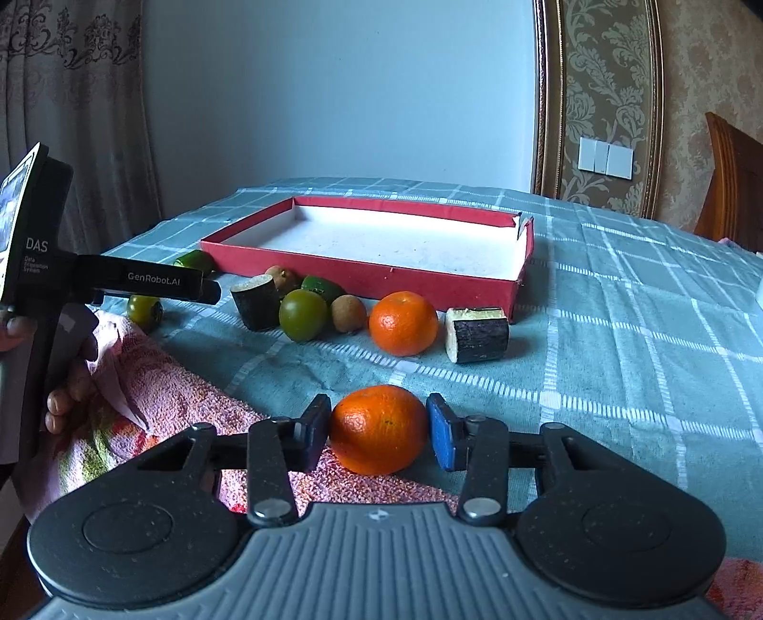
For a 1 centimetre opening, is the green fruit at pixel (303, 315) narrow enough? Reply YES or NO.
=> NO.
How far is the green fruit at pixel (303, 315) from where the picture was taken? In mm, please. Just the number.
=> 230
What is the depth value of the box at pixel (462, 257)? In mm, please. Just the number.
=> 357
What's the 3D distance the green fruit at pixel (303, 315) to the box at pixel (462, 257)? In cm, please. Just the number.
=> 19.5
